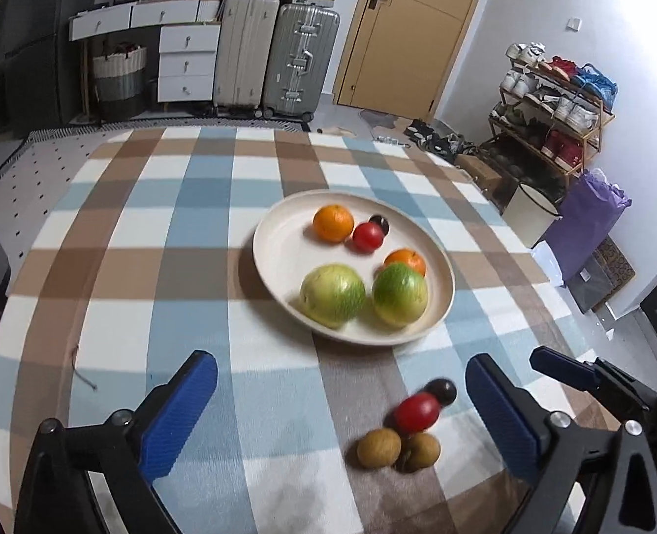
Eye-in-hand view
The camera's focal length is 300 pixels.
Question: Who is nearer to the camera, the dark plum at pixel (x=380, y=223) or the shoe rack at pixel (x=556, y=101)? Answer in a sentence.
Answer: Between the dark plum at pixel (x=380, y=223) and the shoe rack at pixel (x=556, y=101), the one that comes first in depth is the dark plum.

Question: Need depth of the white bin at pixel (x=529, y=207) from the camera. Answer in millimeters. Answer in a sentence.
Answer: The distance between the lens and the white bin at pixel (x=529, y=207) is 1087 millimeters.

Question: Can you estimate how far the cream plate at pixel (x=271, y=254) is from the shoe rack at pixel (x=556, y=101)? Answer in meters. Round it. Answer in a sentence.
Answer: The shoe rack at pixel (x=556, y=101) and the cream plate at pixel (x=271, y=254) sit about 1.61 meters from each other.

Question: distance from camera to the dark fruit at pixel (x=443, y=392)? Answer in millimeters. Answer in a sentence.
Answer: The dark fruit at pixel (x=443, y=392) sits 203 millimeters from the camera.

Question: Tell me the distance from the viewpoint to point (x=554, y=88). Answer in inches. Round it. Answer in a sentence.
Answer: Looking through the camera, point (x=554, y=88) is about 42 inches away.

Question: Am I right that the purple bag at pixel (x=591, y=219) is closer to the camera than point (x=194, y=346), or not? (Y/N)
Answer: N

